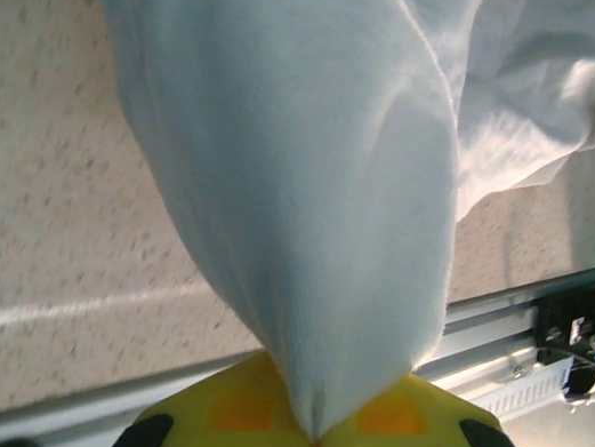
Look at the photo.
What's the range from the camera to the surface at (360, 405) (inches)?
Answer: about 2.8 in
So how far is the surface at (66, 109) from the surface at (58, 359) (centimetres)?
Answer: about 12.3 cm
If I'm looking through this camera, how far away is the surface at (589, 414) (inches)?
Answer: about 20.4 in
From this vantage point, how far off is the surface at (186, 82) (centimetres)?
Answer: about 10.0 cm
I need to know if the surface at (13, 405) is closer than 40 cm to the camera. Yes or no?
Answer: yes
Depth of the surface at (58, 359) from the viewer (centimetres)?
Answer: about 22.5 cm
